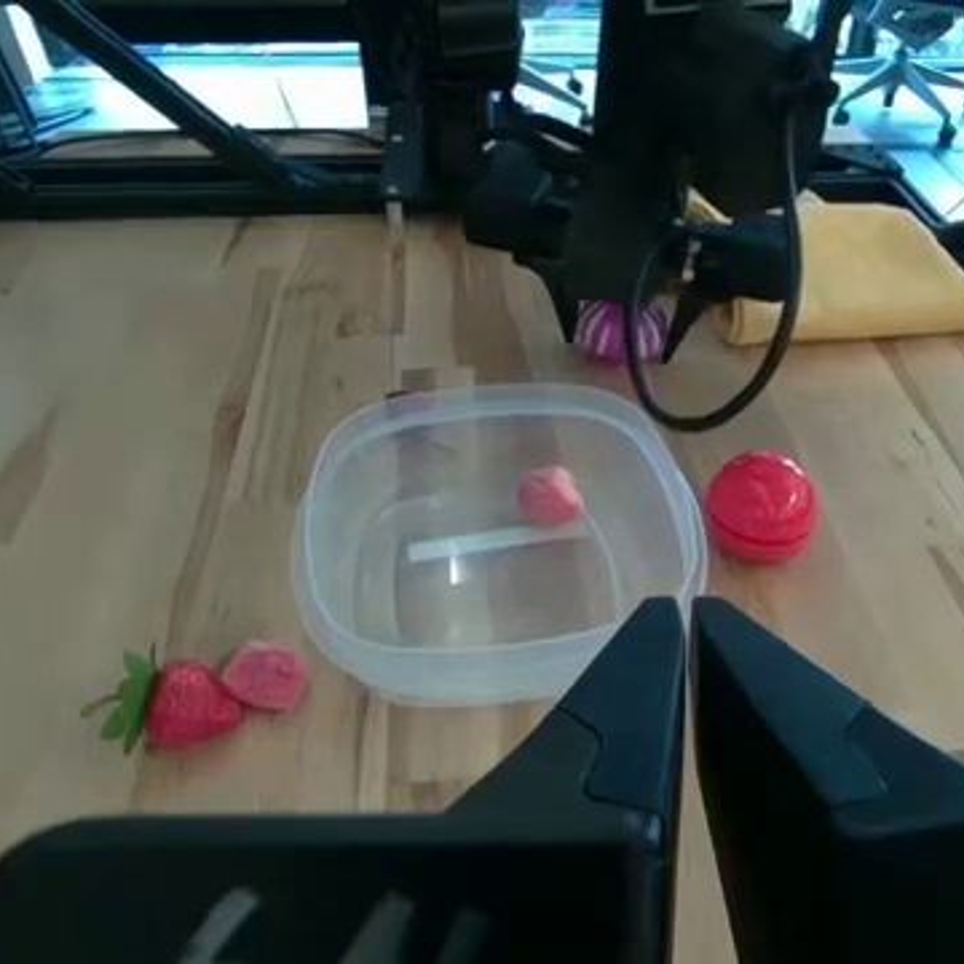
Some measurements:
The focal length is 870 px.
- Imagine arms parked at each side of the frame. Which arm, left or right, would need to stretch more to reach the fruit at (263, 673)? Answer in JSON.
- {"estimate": "right"}
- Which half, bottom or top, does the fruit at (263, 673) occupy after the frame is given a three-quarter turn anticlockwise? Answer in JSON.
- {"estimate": "top"}
